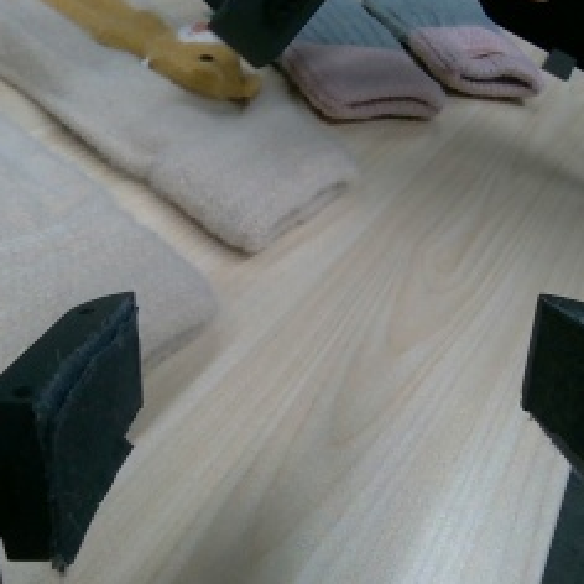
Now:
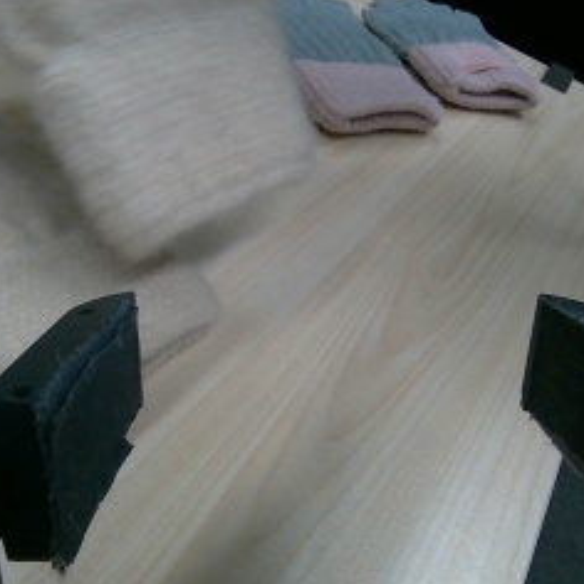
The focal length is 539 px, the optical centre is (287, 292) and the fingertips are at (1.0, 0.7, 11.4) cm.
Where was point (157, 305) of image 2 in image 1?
[151, 303]
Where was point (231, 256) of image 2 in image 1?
[227, 249]
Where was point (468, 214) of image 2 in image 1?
[472, 205]
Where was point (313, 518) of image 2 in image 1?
[317, 530]
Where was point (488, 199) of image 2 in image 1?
[492, 190]
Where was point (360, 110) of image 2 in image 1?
[361, 95]
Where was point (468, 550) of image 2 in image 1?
[479, 562]
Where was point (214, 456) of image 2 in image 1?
[213, 463]
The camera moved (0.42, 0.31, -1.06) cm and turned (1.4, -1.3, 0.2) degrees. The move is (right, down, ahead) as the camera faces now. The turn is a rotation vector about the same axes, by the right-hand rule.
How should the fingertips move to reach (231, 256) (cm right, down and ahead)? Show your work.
Match in image 1: (227, 249)
Lens distortion: small
With the camera's turn undone = (227, 249) rotated by (-1.4, 1.3, -0.2) degrees = (239, 263)
Disparity in x = 239 − 231 = 8 px, too small to triangulate
Depth by eye ≈ 20.8 cm
Right of the camera = (x − centre x) × depth / focal length = (231 − 287) × 20.8 / 539 = -2.2 cm
Down from the camera = (y − centre y) × depth / focal length = (256 − 292) × 20.8 / 539 = -1.4 cm
Offset = (right, down, depth) − fingertips = (-2.2, -1.4, 20.8) − (1.0, 0.7, 11.4) = (-3.2, -2.1, 9.4) cm
Would the fingertips close on that exact spot? no
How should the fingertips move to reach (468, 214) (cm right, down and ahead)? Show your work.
Match in image 1: (472, 205)
Lens distortion: small
With the camera's turn undone = (472, 205) rotated by (-1.4, 1.3, -0.2) degrees = (485, 217)
Disparity in x = 485 − 468 = 17 px
Pixels from centre = 485 − 287 = 198 px
Depth = (focal length × move right − pixels from centre × move ahead) / disparity = (539 × 0.42 − 198 × (-1.06)) / 17 = (226.38 − (-209.88)) / 17 = 436.26 / 17 = 25.7 cm
Right of the camera = (x − centre x) × depth / focal length = (468 − 287) × 25.7 / 539 = 8.6 cm
Down from the camera = (y − centre y) × depth / focal length = (214 − 292) × 25.7 / 539 = -3.7 cm
Offset = (right, down, depth) − fingertips = (8.6, -3.7, 25.7) − (1.0, 0.7, 11.4) = (7.6, -4.4, 14.3) cm
Would the fingertips close on that exact spot? no
